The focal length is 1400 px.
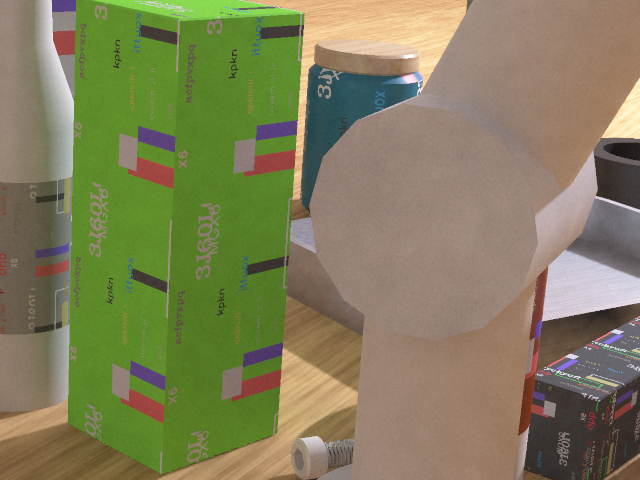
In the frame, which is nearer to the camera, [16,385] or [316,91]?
[16,385]

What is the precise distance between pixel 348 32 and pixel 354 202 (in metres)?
1.621

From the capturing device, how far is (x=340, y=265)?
0.475 metres

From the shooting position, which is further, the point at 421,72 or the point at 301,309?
the point at 421,72

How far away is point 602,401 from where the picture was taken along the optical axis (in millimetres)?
629

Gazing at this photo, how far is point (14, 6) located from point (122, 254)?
0.126 meters

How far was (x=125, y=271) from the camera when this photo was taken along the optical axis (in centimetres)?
61.9

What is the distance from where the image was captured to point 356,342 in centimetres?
80.6

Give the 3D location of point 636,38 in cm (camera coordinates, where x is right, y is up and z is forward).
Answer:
(10.0, 6.4, 44.3)

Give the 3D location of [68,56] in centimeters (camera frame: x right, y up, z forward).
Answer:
(-13.2, 9.7, 73.6)

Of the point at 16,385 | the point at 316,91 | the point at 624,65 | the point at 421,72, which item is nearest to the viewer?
the point at 624,65

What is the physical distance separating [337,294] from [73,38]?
0.220m

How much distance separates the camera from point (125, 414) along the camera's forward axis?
2.087 feet

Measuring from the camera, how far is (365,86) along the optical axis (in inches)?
40.01

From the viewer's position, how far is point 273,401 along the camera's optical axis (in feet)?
2.191

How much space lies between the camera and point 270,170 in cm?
62.7

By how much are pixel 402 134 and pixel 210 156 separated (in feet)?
0.530
